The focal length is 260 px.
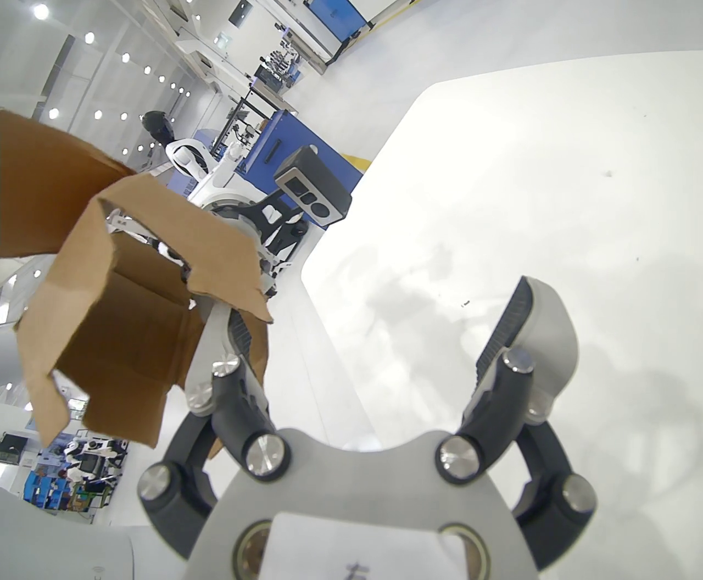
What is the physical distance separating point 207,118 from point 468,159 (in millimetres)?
6446

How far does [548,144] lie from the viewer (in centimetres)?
34.8

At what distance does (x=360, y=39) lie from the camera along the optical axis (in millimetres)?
4389

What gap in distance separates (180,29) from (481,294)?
24.936 ft

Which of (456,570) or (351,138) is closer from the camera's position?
(456,570)

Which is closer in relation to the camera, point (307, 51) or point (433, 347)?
point (433, 347)

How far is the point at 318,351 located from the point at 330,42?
5.755m

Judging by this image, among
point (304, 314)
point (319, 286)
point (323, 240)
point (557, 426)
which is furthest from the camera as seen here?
point (304, 314)

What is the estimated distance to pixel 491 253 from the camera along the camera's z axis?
1.114 feet

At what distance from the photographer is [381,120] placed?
95.80 inches

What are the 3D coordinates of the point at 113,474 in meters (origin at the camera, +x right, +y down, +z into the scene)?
(-4.029, 3.194, 3.894)

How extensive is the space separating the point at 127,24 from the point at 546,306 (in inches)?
285.76

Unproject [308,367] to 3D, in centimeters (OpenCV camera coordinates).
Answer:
(-33.0, 59.8, 177.6)

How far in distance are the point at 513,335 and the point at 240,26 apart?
23.496 ft

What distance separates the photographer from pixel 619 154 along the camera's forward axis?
27.8 centimetres

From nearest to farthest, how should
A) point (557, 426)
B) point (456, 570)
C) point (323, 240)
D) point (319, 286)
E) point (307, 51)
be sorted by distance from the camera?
1. point (456, 570)
2. point (557, 426)
3. point (319, 286)
4. point (323, 240)
5. point (307, 51)

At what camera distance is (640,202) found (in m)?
0.246

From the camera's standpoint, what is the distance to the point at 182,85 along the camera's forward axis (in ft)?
17.096

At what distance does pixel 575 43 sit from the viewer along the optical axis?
1.254m

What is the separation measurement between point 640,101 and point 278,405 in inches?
83.47

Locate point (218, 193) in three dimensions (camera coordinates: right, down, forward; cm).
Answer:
(-15.5, -9.5, 28.5)

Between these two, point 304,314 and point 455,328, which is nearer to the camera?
point 455,328

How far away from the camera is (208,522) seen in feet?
0.153
